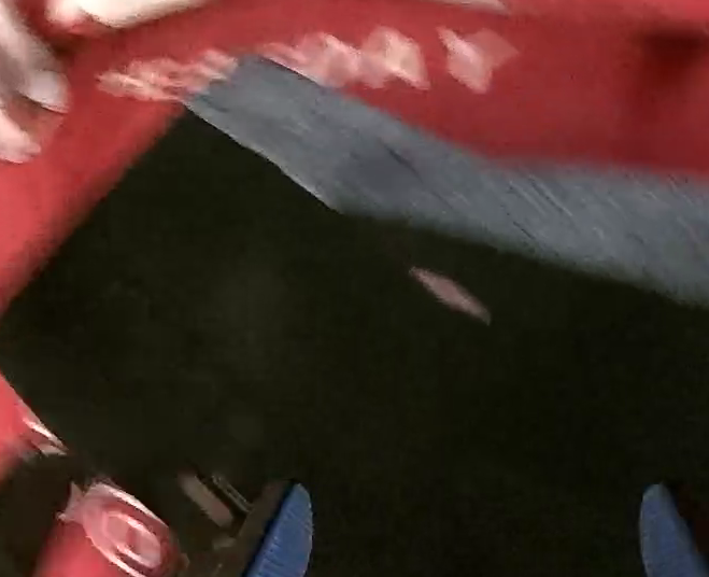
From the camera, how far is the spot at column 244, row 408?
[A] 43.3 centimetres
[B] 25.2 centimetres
B
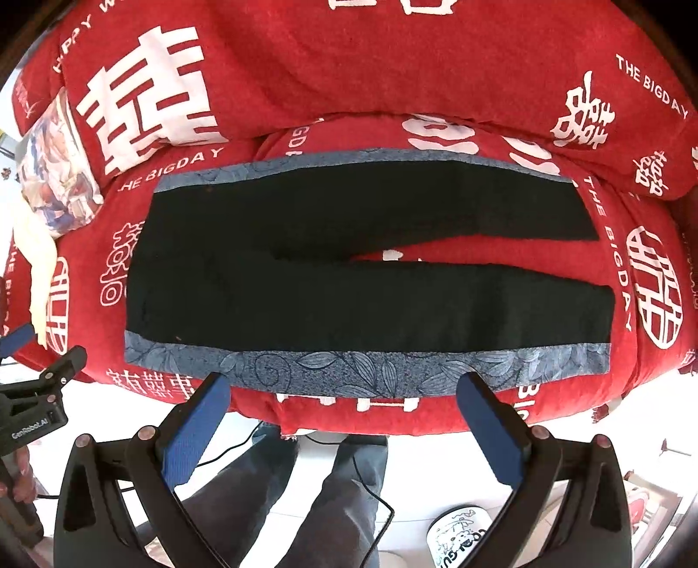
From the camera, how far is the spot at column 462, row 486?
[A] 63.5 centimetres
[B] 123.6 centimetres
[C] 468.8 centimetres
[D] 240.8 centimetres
A
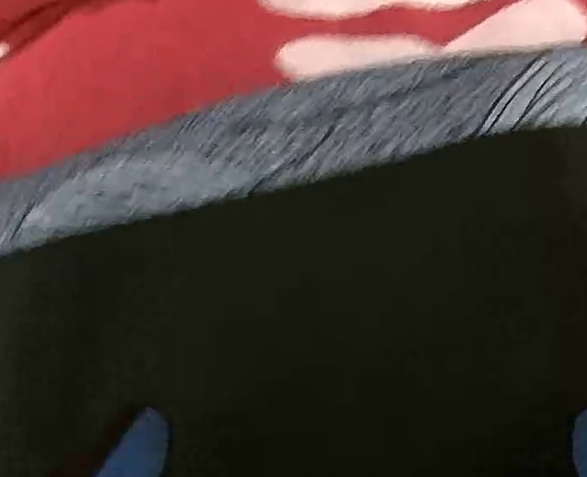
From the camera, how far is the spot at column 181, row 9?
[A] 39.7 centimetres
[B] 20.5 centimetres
B
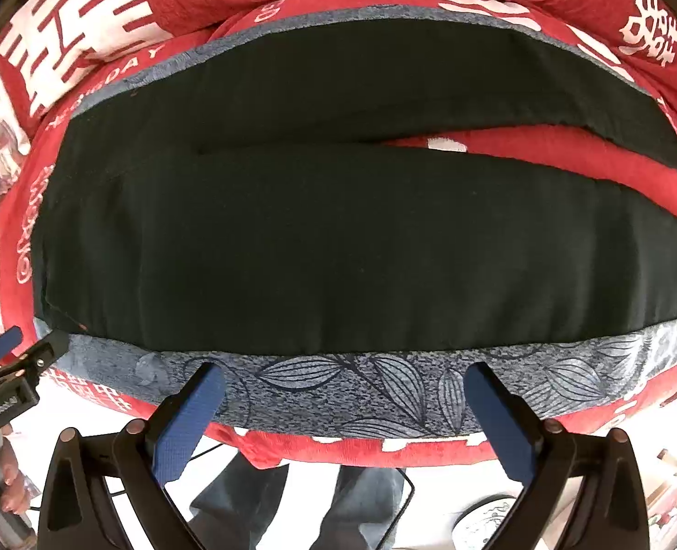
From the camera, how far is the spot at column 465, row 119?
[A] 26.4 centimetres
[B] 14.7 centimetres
B
